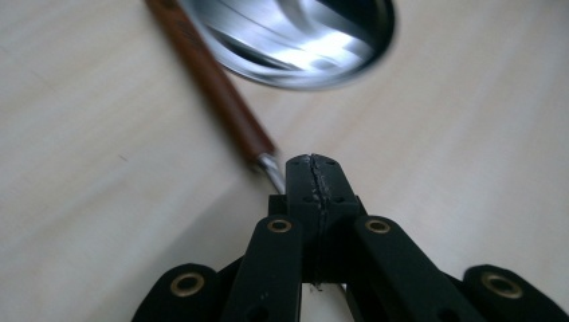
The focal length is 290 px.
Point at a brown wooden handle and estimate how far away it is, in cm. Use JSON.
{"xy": [251, 138], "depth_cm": 14.2}
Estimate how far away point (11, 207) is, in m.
0.128
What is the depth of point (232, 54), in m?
0.173
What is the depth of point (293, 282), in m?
0.053
